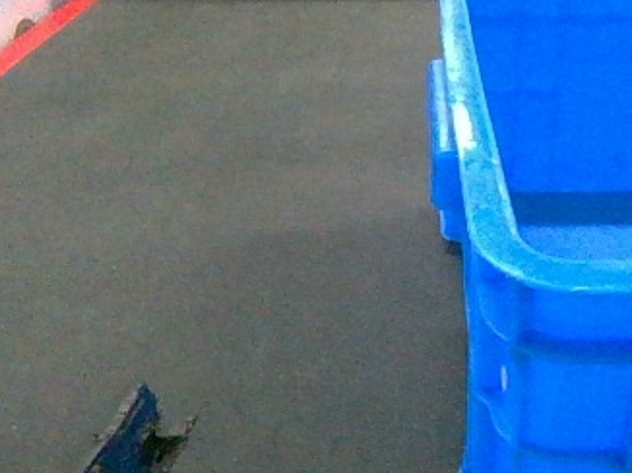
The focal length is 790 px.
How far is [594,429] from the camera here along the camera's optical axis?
24.1 centimetres

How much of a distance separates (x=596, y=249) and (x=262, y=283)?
0.215 metres

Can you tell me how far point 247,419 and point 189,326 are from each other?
0.089m

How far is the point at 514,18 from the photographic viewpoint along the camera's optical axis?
1.570 ft

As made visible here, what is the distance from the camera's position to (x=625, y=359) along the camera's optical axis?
0.712ft

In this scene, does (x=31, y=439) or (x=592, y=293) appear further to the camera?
(x=31, y=439)

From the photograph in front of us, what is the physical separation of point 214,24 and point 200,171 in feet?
1.351

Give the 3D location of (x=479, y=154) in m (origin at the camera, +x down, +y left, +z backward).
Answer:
(-0.029, -0.057, -0.269)

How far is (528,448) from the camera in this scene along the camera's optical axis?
0.251 m

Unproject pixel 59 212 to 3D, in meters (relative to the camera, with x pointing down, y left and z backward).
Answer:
(-0.018, 0.187, -0.608)

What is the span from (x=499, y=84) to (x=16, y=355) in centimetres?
33.3

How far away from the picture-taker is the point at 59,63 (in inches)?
35.63

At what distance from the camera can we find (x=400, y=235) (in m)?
0.542

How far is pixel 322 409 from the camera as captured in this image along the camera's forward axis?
1.332 ft

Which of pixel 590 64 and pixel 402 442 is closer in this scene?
pixel 402 442

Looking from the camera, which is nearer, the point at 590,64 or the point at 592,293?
the point at 592,293

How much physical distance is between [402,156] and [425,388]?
0.283 meters

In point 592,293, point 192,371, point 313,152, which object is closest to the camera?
point 592,293

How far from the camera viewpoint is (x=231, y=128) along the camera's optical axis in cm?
72.2

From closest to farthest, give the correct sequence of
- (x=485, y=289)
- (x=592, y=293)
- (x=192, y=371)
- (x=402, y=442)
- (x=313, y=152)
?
1. (x=592, y=293)
2. (x=485, y=289)
3. (x=402, y=442)
4. (x=192, y=371)
5. (x=313, y=152)

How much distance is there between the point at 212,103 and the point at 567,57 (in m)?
0.389

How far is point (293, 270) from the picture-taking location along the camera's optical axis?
516mm

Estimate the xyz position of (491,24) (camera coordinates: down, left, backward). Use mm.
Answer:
(-134, -110, -481)
